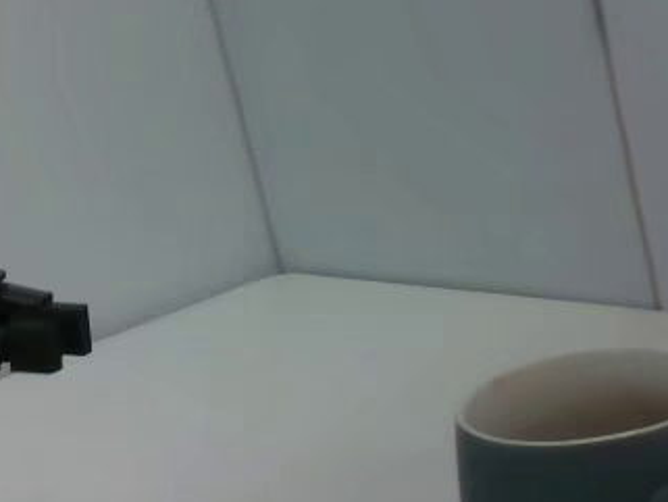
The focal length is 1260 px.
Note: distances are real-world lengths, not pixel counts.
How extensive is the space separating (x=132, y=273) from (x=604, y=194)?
1.411 ft

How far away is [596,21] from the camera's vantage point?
700mm

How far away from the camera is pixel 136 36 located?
100.5 cm

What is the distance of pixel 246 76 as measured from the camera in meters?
1.019

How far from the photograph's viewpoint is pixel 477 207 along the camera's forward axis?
32.80 inches

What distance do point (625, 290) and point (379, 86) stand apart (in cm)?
23.3

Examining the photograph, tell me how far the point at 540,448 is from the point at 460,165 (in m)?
0.498

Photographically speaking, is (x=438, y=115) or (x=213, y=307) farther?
(x=213, y=307)

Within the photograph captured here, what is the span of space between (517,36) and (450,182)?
0.421 feet

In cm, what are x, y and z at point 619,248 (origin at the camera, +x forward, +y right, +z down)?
(74.1, 16.4, -0.2)

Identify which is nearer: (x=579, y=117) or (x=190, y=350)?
(x=579, y=117)

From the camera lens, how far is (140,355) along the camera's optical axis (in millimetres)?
901

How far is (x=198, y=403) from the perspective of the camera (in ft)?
2.493

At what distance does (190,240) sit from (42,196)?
0.134 m

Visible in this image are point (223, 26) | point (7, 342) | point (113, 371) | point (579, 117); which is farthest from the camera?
point (223, 26)

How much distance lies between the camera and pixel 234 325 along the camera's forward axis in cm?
92.1

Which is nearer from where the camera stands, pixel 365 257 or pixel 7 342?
pixel 7 342

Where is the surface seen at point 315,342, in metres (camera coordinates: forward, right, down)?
(0.830, -0.012, 0.060)

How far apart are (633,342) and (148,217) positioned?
18.12 inches

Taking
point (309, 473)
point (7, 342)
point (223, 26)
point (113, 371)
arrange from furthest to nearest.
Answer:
point (223, 26) > point (113, 371) > point (309, 473) > point (7, 342)

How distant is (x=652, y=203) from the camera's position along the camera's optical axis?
71.0 centimetres

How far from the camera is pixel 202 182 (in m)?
1.048

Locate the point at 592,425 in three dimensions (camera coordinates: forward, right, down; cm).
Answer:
(40.6, 8.1, 5.5)
